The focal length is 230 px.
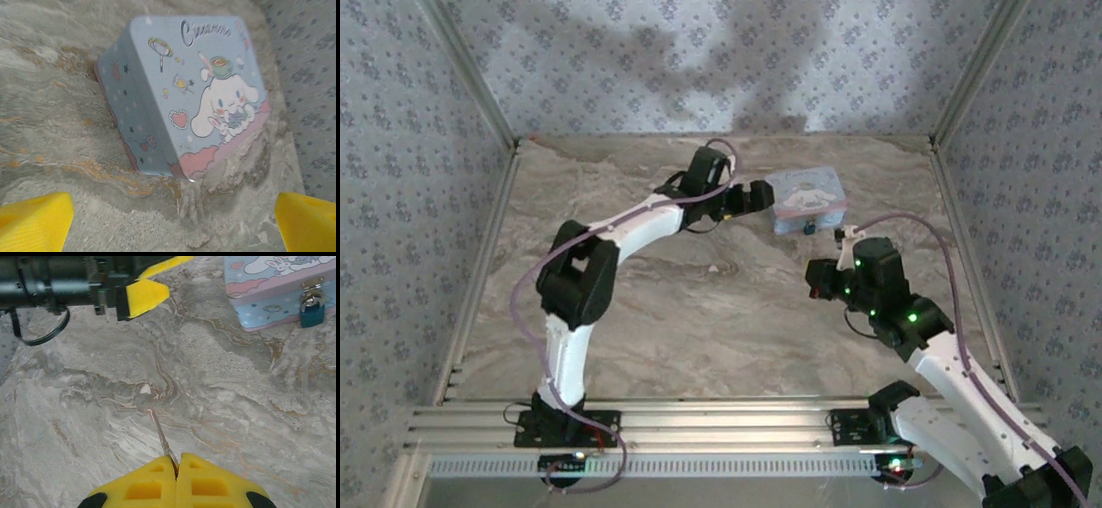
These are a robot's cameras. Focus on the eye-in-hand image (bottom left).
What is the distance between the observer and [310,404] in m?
0.24

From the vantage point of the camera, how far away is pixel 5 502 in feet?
1.43

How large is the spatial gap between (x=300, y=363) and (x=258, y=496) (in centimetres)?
24.7

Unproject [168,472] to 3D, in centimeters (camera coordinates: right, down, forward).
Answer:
(0.0, 3.1, 7.6)

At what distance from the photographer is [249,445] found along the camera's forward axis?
0.26m

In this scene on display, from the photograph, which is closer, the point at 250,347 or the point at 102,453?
the point at 250,347

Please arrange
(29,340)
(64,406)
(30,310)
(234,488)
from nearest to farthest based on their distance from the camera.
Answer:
(234,488) → (64,406) → (29,340) → (30,310)

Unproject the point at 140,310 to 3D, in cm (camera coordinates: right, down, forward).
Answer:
(-3.6, -9.4, 29.5)

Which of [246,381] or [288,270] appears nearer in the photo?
[288,270]

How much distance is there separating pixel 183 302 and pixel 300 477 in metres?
0.32

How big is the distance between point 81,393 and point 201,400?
25.7 centimetres

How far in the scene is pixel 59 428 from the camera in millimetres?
440

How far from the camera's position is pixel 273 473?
0.23 m

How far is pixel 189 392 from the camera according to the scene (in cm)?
32.4

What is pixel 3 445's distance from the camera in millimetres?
516

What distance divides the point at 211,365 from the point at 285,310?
11.5 cm

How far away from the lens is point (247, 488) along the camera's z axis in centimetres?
6.4

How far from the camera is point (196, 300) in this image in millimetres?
386

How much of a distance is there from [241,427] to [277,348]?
111mm

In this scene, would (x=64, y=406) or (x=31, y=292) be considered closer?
(x=31, y=292)

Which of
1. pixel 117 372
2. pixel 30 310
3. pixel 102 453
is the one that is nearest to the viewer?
pixel 102 453

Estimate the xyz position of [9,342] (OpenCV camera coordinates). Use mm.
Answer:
(-510, -128, 727)

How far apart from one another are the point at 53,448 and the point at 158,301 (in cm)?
33.4
